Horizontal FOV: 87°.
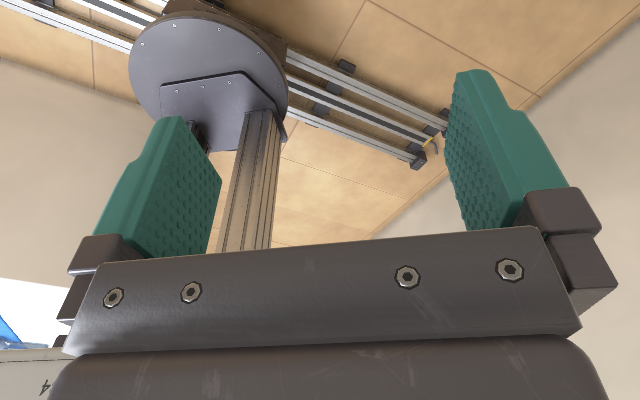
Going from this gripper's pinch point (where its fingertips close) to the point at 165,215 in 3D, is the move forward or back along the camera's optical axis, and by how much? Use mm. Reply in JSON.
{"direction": "back", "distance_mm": 23}

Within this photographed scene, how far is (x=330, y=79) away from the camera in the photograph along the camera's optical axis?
1.134 m

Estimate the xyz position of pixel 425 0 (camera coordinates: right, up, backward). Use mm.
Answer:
(306, 578, -972)

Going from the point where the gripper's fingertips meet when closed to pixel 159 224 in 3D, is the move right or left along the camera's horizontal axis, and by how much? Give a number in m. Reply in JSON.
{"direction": "left", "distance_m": 0.049}

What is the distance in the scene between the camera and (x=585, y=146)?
104.5 cm

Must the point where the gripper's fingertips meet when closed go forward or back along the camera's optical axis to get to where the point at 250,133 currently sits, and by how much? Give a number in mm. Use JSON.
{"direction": "forward", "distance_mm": 790}

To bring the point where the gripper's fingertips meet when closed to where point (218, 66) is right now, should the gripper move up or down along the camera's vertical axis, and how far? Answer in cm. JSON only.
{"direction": "up", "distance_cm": 32.5}

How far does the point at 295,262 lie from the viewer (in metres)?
0.068

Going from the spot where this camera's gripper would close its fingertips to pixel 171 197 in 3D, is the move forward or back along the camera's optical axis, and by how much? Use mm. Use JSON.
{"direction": "back", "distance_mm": 19}

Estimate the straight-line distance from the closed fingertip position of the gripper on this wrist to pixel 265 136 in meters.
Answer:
0.798

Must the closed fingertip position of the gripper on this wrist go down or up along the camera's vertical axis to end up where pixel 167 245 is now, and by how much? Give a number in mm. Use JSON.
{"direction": "down", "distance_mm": 39}

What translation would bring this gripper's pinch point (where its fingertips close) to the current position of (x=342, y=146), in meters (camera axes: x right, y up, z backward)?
(0.096, 0.204, -1.307)

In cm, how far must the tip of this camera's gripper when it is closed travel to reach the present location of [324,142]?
130.7

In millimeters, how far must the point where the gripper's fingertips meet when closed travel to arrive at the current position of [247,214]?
651

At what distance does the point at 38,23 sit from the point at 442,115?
1.376 meters

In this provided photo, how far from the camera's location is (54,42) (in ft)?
3.532

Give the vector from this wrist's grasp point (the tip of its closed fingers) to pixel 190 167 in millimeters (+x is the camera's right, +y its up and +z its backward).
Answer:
(-48, -13, 5)

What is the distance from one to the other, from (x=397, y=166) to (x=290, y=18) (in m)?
0.790

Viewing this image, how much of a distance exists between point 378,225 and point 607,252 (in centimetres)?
111.2

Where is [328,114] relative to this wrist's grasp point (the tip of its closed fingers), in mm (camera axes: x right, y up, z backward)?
(33, 307, -1172)
